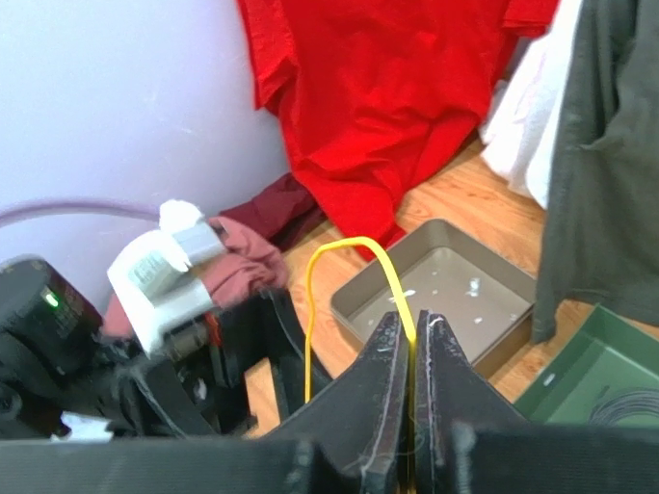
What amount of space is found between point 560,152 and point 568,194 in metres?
0.044

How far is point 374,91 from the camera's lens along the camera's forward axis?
0.858 m

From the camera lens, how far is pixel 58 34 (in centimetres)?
67.6

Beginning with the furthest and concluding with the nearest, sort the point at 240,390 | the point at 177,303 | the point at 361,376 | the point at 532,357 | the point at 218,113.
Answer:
the point at 218,113 > the point at 532,357 > the point at 240,390 > the point at 177,303 > the point at 361,376

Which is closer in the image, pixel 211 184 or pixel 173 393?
pixel 173 393

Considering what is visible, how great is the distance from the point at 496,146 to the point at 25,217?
1.864 feet

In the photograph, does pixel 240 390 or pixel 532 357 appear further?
pixel 532 357

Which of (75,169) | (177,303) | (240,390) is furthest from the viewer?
(75,169)

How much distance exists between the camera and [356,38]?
0.817 meters

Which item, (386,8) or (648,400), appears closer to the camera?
(648,400)

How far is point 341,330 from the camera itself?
72.6cm

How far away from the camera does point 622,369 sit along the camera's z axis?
62.7 cm

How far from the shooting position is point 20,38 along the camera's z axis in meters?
0.658

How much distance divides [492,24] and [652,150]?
0.389m

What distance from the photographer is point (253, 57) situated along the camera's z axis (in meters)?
0.796

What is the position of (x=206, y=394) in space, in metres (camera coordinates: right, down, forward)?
(-0.073, 0.089, 0.387)

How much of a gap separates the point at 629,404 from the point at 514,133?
34.9 cm

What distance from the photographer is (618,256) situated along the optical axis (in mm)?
635

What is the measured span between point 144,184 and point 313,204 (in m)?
0.216

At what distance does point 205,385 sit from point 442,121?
608 millimetres

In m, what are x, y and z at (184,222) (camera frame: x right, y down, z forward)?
(-0.079, -0.013, 0.359)

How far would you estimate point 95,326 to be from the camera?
40.5 cm

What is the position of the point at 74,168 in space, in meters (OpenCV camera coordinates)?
(-0.288, -0.090, 0.754)
